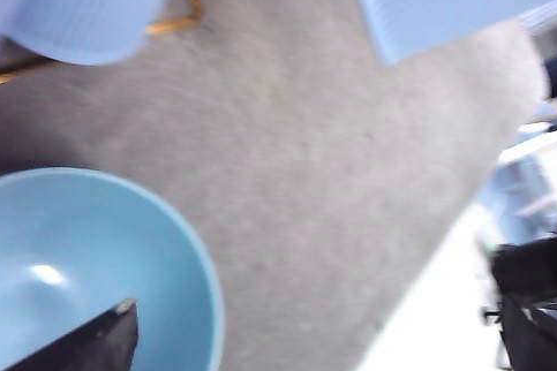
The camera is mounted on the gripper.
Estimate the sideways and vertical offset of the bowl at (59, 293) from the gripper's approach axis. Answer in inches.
left 4.6 inches, down 2.1 inches
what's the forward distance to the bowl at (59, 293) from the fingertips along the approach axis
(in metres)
~0.097 metres
